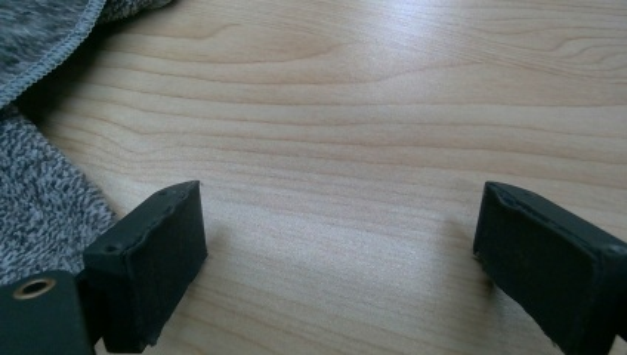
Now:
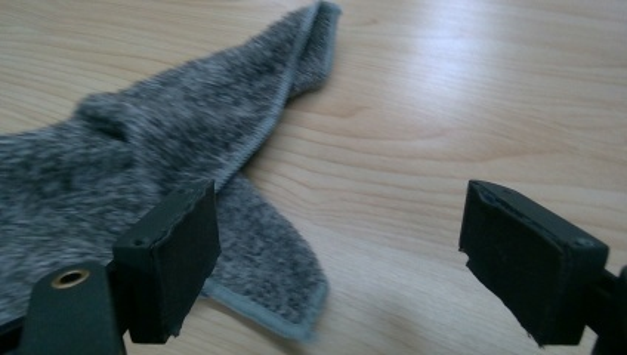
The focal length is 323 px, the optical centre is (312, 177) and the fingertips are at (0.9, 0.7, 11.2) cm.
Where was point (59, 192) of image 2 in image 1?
out of view
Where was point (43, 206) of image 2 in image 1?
out of view
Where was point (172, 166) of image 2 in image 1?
out of view
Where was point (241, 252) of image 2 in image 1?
[8, 230]
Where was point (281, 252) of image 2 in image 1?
[64, 224]
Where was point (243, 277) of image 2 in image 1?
[4, 266]
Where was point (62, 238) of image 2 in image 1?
out of view
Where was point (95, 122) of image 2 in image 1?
out of view
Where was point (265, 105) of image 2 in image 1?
[66, 21]
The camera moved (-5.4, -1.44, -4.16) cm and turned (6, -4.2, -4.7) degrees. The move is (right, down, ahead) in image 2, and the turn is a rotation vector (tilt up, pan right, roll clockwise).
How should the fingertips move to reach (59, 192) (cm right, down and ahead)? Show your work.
In image 1: out of view, so can't triangulate
Depth ≈ 14.6 cm
Right of the camera ≈ -11.6 cm
Down from the camera ≈ 0.7 cm
From the fingertips = (right, down, depth) − fingertips = (-11.6, 0.7, 14.6) − (0.9, 0.7, 11.2) = (-12.5, 0.0, 3.4) cm
Would closing now pinch that exact spot? no
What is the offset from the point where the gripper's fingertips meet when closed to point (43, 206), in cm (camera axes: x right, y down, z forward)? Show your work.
In image 1: out of view, so can't triangulate
Depth ≈ 14.6 cm
Right of the camera = (x − centre x) × depth ÷ focal length = (43 − 312) × 14.6 ÷ 323 = -12.2 cm
Down from the camera = (y − centre y) × depth ÷ focal length = (206 − 177) × 14.6 ÷ 323 = 1.3 cm
From the fingertips = (right, down, depth) − fingertips = (-12.2, 1.3, 14.6) − (0.9, 0.7, 11.2) = (-13.1, 0.6, 3.4) cm
Would closing now pinch that exact spot? no
